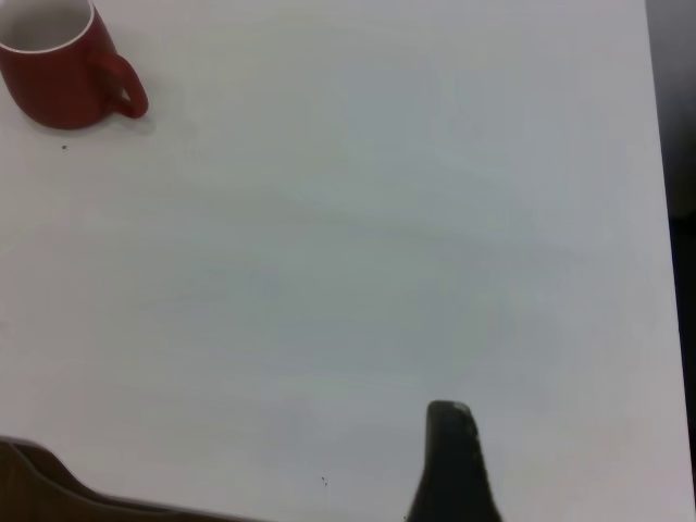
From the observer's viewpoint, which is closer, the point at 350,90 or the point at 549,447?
the point at 549,447

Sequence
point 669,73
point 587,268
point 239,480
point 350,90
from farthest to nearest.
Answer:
point 669,73 → point 350,90 → point 587,268 → point 239,480

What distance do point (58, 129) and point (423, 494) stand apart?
57.4 cm

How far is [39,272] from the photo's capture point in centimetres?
51.8

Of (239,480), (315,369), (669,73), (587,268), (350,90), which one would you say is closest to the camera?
(239,480)

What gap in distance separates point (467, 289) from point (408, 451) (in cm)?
13.9

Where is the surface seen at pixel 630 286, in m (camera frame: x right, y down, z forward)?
(0.232, 0.016, 0.537)

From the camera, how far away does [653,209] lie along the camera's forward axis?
57.4 centimetres

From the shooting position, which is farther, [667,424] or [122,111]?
[122,111]

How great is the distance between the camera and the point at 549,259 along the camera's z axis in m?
0.545

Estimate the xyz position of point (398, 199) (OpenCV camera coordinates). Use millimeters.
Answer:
(48, -58, 566)

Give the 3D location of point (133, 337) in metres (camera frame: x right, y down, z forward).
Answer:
(-0.156, 0.053, 0.496)

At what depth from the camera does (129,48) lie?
63.4 centimetres

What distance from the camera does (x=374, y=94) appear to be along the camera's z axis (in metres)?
0.621

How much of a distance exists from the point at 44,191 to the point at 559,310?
43.0 cm

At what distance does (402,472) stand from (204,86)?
1.266 ft

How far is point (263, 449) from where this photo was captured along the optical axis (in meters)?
0.461

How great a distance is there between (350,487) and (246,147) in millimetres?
302

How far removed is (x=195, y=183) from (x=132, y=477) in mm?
243

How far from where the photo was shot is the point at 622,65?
0.654 m

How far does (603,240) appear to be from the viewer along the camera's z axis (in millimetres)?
556

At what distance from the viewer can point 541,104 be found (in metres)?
0.625
